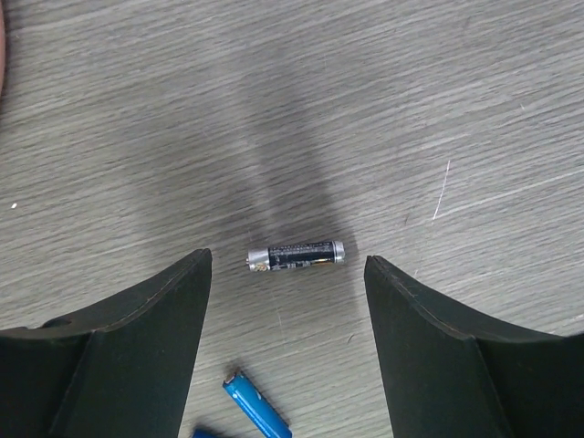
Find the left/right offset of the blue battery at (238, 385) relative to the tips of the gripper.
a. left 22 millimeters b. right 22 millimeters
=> a.
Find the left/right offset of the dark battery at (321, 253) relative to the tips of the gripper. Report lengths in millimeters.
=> right 15 millimeters
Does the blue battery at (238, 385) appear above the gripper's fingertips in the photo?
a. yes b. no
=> b.
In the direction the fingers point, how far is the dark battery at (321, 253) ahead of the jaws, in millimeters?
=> 8 millimeters
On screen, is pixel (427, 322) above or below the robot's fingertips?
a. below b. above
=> a.
